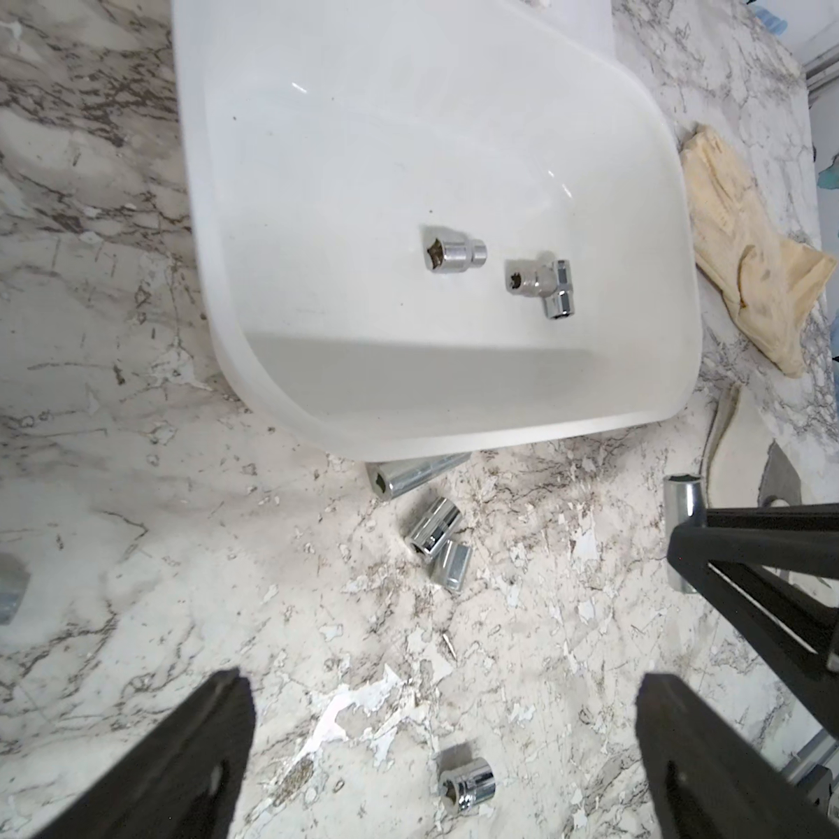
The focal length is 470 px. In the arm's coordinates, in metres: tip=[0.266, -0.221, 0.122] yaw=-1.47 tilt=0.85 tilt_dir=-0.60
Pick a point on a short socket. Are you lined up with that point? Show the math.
Short socket: pixel (465, 788)
Going straight down, the gripper lands at: (274, 601)
Offset right in the picture ≈ 0.086 m
Offset up in the picture ≈ -0.084 m
Picture right, in the arm's axes = (cos(yaw), sin(yaw)) = (cos(-1.47), sin(-1.47)) = (0.101, -0.995)
Picture up, in the arm's axes = (-sin(yaw), cos(yaw)) = (0.995, 0.101)
Move = offset right * picture right + offset up * picture up = 0.086 * (0.101, -0.995) + (-0.084) * (0.995, 0.101) = (-0.075, -0.094) m
New position = tip + move = (0.266, -0.221) + (-0.075, -0.094) = (0.191, -0.315) m
Length of the move = sqrt((-0.075)^2 + (-0.094)^2) = 0.120 m
Lined up (within 0.02 m)? 0.120 >= 0.02, so no
